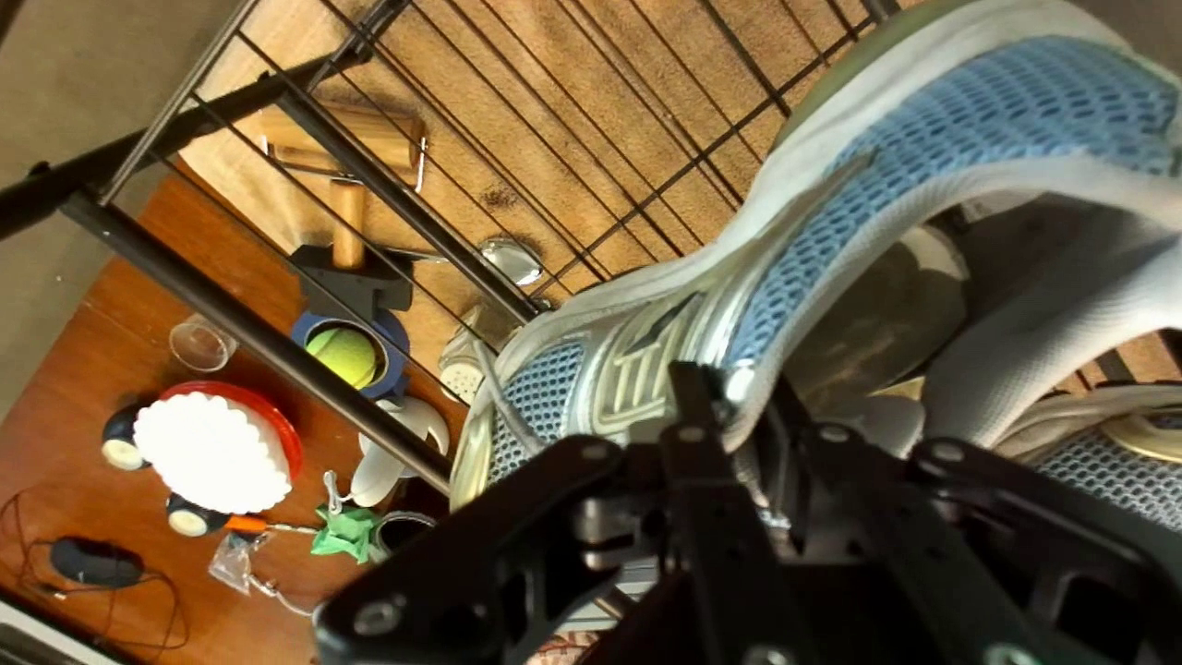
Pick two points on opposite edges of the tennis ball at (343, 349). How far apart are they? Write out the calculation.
Actual size ≈ 6.1 cm
Edges: (322, 331), (374, 374)
Apparent size = sqrt((374 - 322)^2 + (374 - 331)^2) = 67 px
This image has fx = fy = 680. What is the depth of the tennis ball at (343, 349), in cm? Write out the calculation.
Depth = focal length * actual size / apparent size = 680 * 6.1 / 67 = 61.9 cm
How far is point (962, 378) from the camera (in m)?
0.183
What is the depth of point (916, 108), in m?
0.148
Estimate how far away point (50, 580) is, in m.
0.889
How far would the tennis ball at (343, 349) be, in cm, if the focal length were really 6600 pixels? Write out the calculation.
Depth = focal length * actual size / apparent size = 6600 * 6.1 / 67 = 600.9 cm
